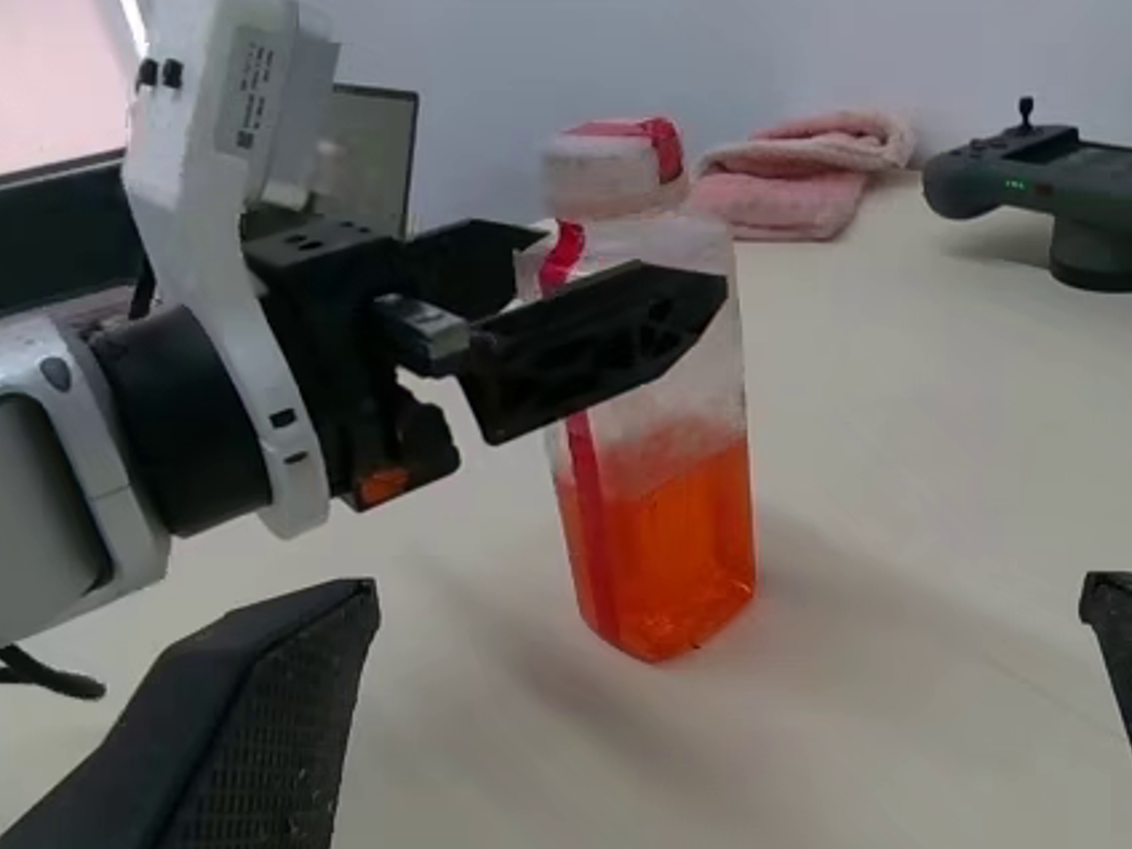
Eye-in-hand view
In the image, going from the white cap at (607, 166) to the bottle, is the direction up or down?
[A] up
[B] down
[B] down

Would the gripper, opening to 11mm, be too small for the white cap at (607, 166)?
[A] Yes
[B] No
[A] Yes

